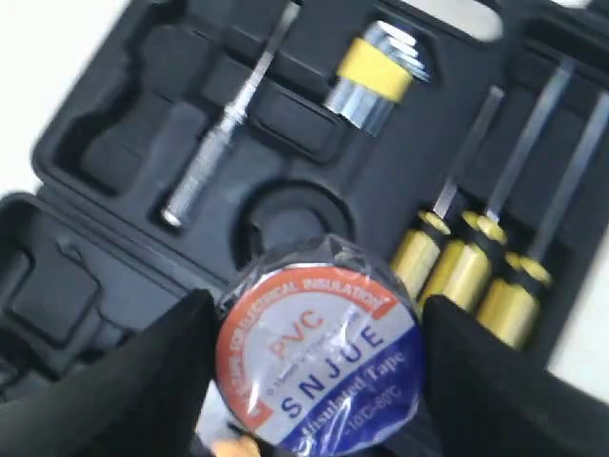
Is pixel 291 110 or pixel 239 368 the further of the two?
pixel 291 110

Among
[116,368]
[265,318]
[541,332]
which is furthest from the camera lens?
[541,332]

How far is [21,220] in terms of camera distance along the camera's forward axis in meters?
0.253

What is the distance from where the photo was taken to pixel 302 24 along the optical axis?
25.6 centimetres

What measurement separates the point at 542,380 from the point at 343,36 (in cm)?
21.5

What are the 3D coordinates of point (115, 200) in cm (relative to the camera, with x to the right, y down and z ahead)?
(-9.6, -0.5, 23.9)

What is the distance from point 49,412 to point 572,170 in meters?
0.250

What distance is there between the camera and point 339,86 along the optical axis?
251 mm

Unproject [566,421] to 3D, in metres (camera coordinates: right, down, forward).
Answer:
(0.035, 0.029, 0.064)

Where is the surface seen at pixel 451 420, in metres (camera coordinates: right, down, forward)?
(0.031, 0.044, 0.098)

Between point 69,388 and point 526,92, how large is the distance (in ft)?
0.819

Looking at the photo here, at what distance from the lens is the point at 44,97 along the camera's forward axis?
0.909 feet

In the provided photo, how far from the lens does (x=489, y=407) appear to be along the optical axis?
0.262ft

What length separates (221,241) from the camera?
0.773 feet

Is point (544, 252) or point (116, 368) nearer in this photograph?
point (116, 368)

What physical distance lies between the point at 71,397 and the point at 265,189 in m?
0.183

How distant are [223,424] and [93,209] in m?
0.123

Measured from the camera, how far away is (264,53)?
0.258 meters

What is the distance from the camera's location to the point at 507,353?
88 mm

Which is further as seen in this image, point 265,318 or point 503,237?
point 503,237

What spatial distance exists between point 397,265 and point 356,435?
12.7cm

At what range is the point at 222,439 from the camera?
225 mm

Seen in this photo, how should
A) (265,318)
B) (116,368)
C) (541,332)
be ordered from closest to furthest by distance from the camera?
(116,368) < (265,318) < (541,332)
